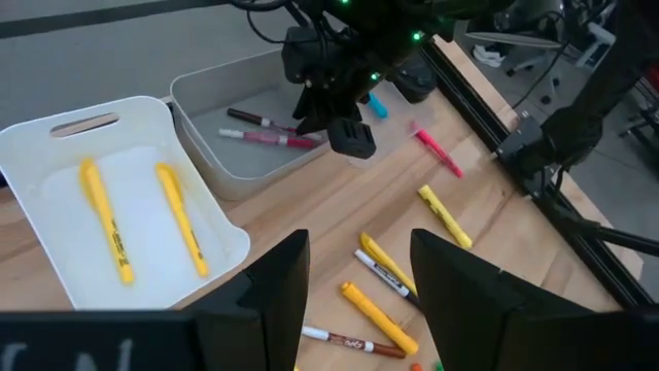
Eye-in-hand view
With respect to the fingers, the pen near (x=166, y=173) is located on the left.
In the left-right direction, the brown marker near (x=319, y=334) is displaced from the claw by 2.5 cm left.
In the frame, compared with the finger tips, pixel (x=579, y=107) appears higher.
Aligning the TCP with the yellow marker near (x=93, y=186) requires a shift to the left.
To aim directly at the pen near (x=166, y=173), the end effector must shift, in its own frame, down.
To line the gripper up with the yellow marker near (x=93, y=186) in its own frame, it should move 25.5 cm left and 5.7 cm down.
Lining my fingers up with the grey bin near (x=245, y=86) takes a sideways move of 12.8 cm left.
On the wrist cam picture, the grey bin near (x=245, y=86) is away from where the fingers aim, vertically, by 3.2 cm up.
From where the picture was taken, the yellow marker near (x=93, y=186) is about 33.7 cm away.
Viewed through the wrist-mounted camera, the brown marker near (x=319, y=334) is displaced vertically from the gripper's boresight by 22.8 cm down.
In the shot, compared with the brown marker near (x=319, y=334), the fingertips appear higher.
